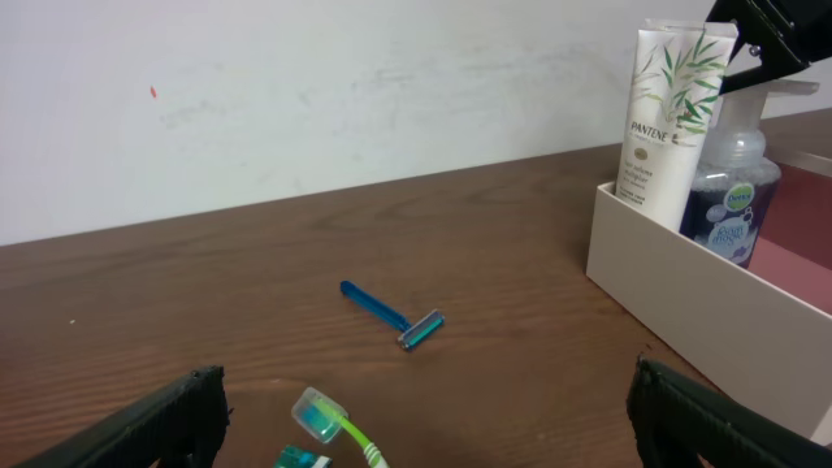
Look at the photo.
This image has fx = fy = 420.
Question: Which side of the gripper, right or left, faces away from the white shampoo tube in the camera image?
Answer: left

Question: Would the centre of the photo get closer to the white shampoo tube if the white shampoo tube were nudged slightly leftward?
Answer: yes

